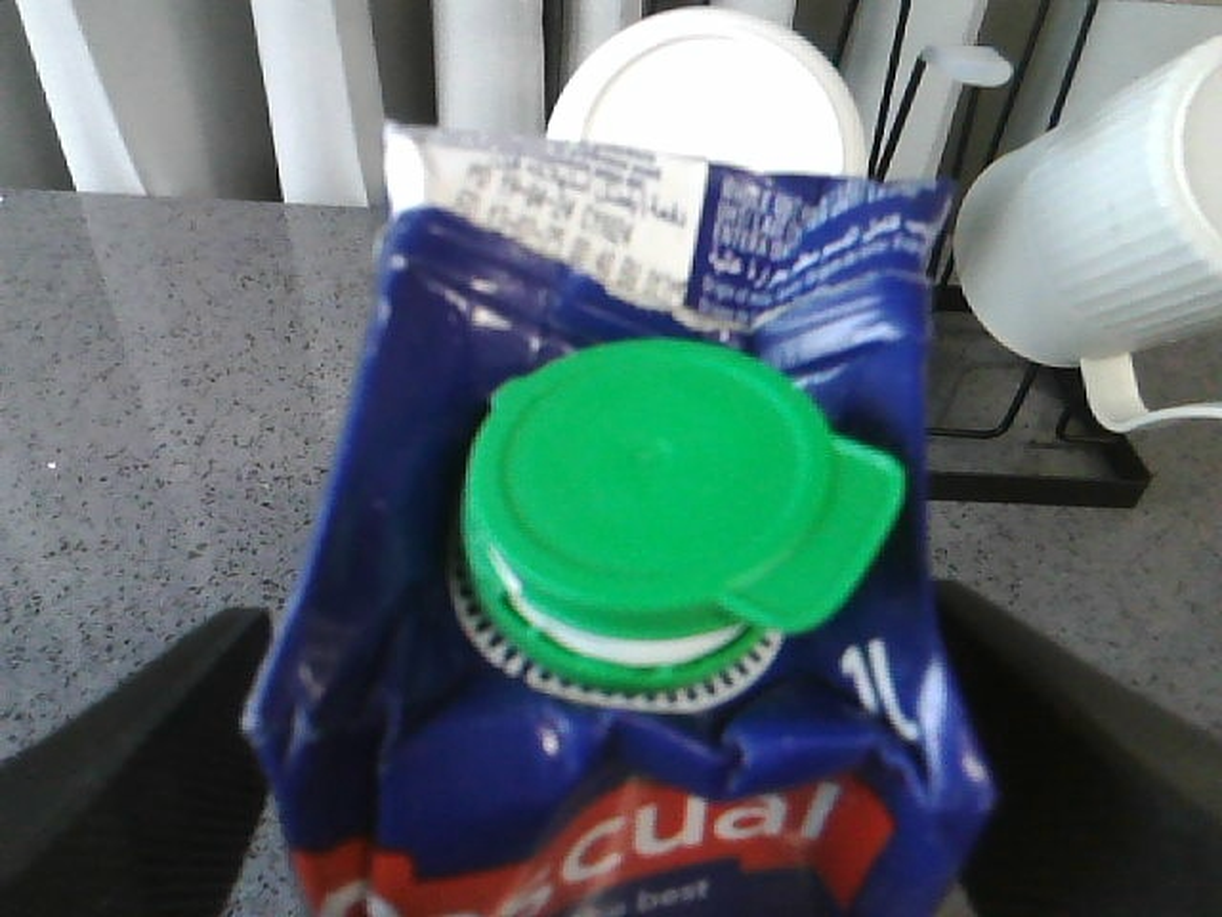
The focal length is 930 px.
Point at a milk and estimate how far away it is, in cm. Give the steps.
Position in the image: (631, 535)
Edges: (316, 525), (921, 525)
Span in the image = 921 - 316 = 605 px
Physical span: about 5.0 cm
Distance from the camera = focal length * physical span / span in the image = 930 * 5.0 / 605 = 7.7 cm
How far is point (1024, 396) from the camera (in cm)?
34.8
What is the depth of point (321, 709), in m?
0.07
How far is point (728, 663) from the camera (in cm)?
7.5
